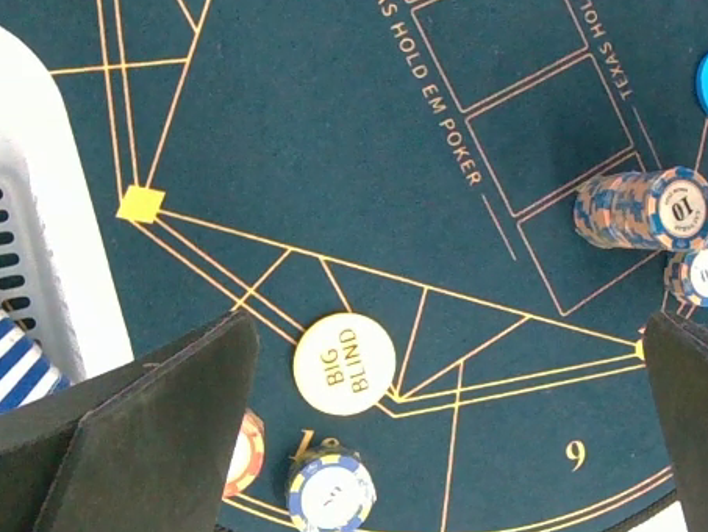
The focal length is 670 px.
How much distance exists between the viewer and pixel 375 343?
344mm

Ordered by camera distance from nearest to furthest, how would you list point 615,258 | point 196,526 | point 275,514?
point 196,526, point 275,514, point 615,258

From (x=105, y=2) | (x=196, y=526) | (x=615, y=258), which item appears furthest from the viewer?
(x=615, y=258)

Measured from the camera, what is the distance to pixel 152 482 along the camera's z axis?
0.11 meters

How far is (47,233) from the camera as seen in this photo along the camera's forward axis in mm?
223

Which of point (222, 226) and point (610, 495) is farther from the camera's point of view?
point (610, 495)

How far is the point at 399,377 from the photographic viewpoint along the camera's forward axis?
35.2cm

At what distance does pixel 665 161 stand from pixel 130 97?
11.47 inches

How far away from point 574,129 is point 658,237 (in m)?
0.09

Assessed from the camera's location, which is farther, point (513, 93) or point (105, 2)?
point (513, 93)

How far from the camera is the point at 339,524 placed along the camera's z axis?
32.7 centimetres

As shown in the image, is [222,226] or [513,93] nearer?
[222,226]

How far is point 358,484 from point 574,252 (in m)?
0.17

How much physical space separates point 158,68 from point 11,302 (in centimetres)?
12.2

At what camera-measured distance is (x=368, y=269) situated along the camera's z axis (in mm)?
347

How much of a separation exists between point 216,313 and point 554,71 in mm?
221

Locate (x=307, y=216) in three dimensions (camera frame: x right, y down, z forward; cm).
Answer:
(-2.2, -2.5, 34.0)

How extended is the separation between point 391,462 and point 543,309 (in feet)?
0.38

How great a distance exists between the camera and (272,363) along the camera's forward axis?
0.34 m

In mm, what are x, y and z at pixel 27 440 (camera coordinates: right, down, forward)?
(-36, 19, 83)

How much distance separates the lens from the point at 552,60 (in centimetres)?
36.0

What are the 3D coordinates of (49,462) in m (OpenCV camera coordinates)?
(-0.033, 0.022, 0.082)

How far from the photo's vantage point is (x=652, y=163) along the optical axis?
375 mm
